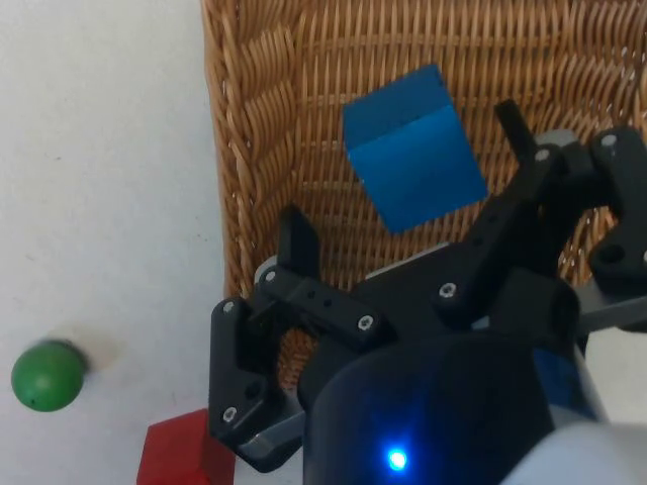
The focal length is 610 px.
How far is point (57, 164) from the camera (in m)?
0.337
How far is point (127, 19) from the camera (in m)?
0.295
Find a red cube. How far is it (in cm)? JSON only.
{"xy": [188, 451], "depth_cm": 42.9}
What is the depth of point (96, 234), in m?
0.364
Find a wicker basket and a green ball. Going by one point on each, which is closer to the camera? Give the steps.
Wicker basket: pixel (253, 122), depth ≈ 27.0 cm
Green ball: pixel (47, 375), depth ≈ 38.3 cm
Depths: 27.0 < 38.3
Closer to the camera: wicker basket
